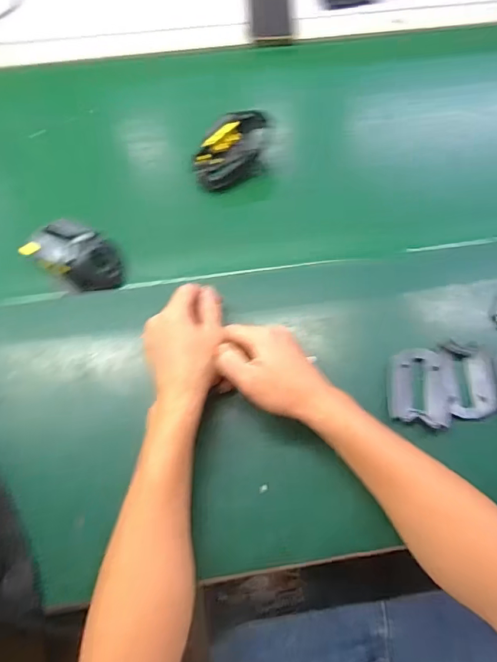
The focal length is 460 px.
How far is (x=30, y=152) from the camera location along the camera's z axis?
0.889 metres

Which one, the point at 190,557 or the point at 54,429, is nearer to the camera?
the point at 190,557

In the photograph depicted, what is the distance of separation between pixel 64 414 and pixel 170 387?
135 mm

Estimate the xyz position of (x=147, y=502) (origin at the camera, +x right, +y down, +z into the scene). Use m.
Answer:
(-0.080, 0.138, 0.402)

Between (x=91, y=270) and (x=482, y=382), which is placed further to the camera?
(x=91, y=270)

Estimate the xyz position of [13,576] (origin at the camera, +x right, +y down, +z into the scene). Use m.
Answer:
(-0.198, 0.209, 0.443)

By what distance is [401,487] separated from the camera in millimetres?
379

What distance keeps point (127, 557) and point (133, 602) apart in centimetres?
3.2

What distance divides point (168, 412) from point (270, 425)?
4.08 inches

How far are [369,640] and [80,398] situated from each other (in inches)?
15.55

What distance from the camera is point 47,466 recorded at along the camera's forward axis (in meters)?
0.474

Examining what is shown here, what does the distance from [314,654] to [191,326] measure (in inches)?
14.40

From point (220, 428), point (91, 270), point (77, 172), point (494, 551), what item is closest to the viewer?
point (494, 551)

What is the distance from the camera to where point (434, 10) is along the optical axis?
64.8 cm

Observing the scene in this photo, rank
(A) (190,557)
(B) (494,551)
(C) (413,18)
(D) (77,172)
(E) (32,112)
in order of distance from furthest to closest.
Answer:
(D) (77,172) → (E) (32,112) → (C) (413,18) → (A) (190,557) → (B) (494,551)

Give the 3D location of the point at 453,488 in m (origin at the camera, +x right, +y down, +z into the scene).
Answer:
(0.169, 0.128, 0.370)

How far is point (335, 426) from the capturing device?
1.276ft

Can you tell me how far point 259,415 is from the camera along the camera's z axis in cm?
46.7

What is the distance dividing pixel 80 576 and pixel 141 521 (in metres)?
0.092

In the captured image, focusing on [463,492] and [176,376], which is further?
[176,376]

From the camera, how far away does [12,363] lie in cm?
54.1

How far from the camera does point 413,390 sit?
1.509ft

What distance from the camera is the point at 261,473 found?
1.488 feet
